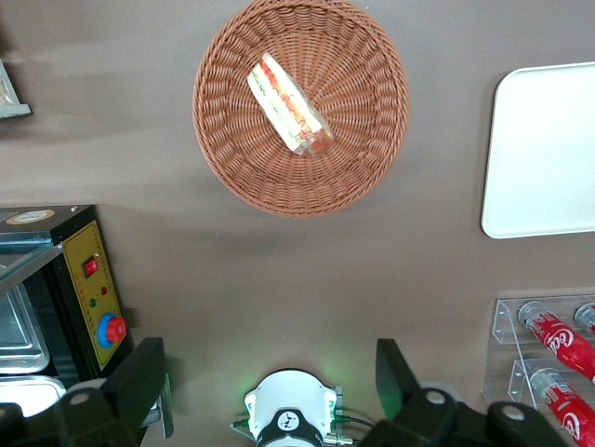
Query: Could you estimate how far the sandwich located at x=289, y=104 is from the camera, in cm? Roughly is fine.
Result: 44 cm
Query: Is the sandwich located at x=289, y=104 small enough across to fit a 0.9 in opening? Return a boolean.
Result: false
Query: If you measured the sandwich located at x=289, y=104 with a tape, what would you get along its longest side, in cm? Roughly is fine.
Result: 14 cm
